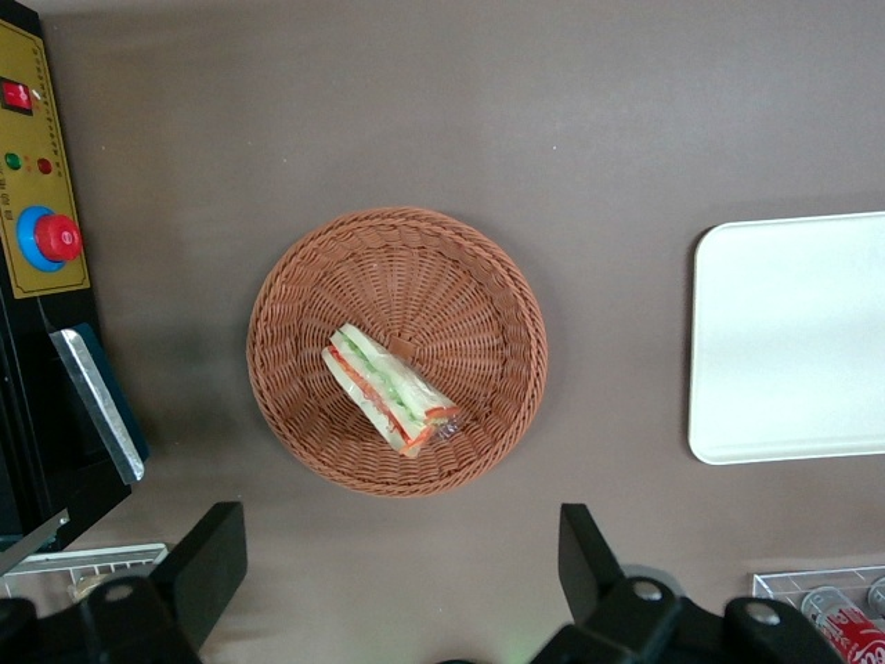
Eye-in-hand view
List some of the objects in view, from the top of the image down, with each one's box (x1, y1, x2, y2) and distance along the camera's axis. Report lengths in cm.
- brown wicker basket: [248, 208, 548, 497]; 54.8 cm
- white tray: [689, 213, 885, 463]; 57.1 cm
- wrapped sandwich: [322, 324, 459, 458]; 47.6 cm
- white wire basket: [0, 544, 169, 617]; 65.1 cm
- white wire basket: [751, 566, 885, 628]; 63.9 cm
- red soda can: [801, 587, 885, 664]; 58.1 cm

